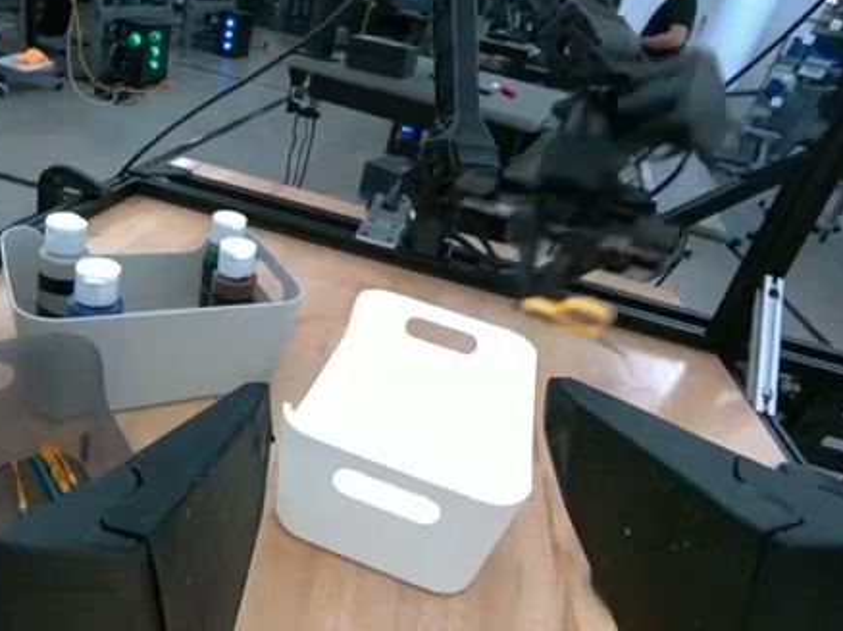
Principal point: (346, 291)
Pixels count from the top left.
1. In cm, what are the coordinates of the bottle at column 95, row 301 in a camera-aligned frame (x right, y up, z backward) whose origin is the gripper's fingertip point?
(-16.4, 1.3, -27.3)
